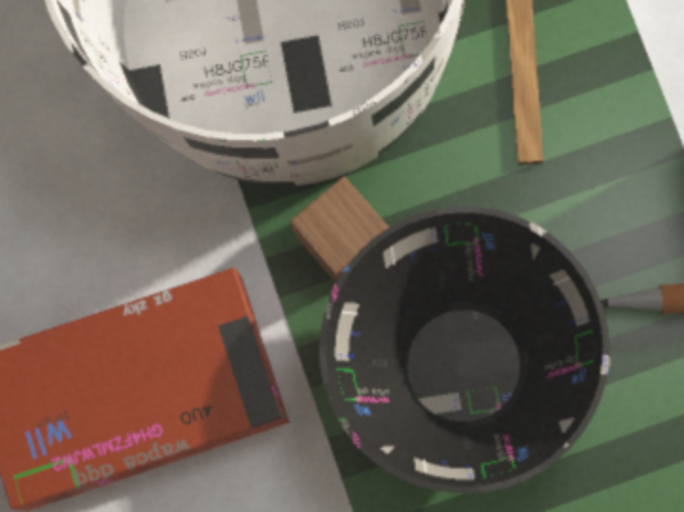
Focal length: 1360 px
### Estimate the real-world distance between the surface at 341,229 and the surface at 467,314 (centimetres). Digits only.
7.6

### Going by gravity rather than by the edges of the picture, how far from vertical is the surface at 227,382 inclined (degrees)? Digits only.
90

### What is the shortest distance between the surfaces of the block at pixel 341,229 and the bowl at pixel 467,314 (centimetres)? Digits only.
1.8

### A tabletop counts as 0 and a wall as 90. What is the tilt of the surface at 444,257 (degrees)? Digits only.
59

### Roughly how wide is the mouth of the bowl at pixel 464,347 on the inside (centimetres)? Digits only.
12.5

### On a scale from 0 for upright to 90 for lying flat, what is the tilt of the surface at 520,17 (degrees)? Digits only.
90

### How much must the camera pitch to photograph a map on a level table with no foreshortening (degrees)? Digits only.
13

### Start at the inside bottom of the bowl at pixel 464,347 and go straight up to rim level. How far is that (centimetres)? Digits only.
5.7

